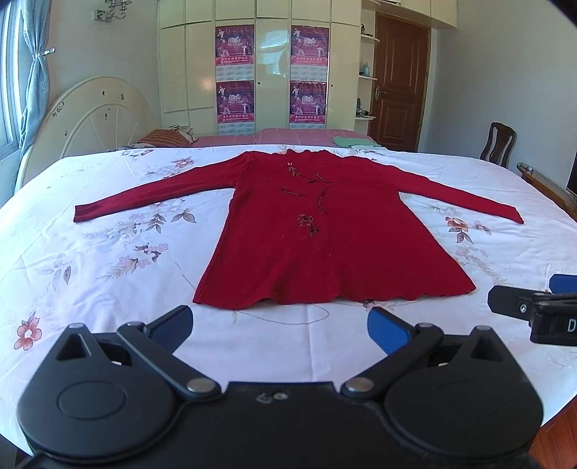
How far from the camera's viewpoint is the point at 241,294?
0.306 m

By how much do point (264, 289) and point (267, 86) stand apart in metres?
2.652

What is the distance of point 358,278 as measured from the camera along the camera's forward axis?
1.081ft

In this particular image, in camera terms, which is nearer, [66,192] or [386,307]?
[386,307]

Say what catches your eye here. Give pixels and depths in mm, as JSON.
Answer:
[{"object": "bed", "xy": [90, 260], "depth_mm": 342}, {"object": "dark embroidered sprig", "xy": [307, 224], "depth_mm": 429}, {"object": "sweater", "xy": [325, 235], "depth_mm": 407}]

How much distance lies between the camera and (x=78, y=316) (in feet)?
0.840

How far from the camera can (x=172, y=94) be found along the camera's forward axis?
2.316 m

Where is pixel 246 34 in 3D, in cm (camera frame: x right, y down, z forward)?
(-35.5, -204.8, 203.5)

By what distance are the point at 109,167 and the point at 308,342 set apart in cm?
75.6

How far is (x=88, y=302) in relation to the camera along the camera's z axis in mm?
276

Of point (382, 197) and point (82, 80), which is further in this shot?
point (82, 80)

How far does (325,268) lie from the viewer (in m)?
0.345

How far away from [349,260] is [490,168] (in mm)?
858

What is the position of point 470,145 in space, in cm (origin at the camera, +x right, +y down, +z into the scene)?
(209.6, -109.0, 232.3)

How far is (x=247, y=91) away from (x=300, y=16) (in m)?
0.996

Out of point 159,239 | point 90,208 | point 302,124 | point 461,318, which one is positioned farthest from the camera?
point 302,124

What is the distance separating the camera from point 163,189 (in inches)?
20.64

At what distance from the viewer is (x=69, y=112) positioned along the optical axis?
95.0 centimetres
